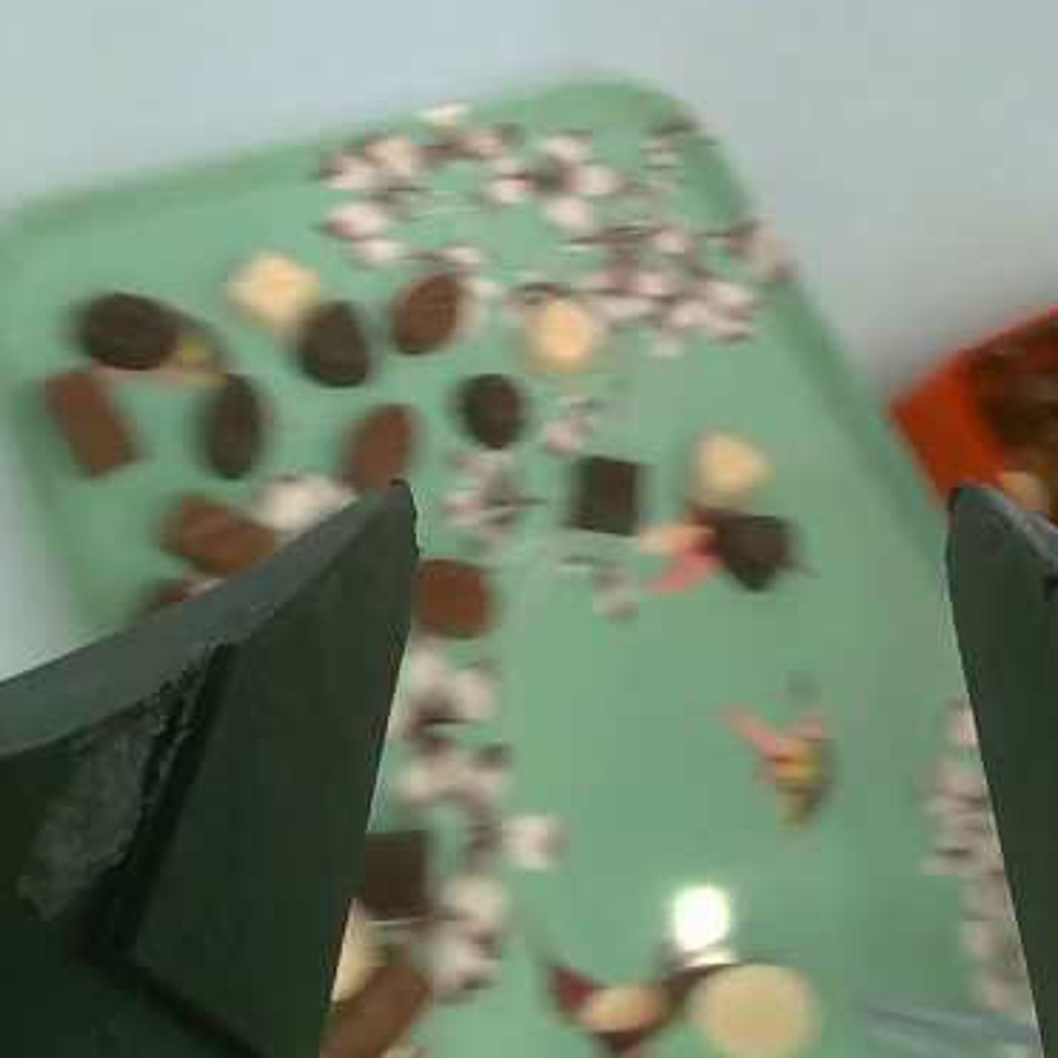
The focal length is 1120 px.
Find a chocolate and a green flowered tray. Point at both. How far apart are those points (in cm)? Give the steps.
Chocolate: pixel (86, 414), depth ≈ 36.1 cm
Green flowered tray: pixel (591, 757), depth ≈ 38.2 cm
Gap in the image plane ≈ 20.1 cm
Depth gap = 38.2 - 36.1 = 2.1 cm
Total distance = √(gap in the image plane² + depth gap²) = √(20.1² + 2.1²) = 20.2 cm
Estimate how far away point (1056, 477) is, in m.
0.47
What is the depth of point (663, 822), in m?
0.38
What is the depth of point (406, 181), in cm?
45.9
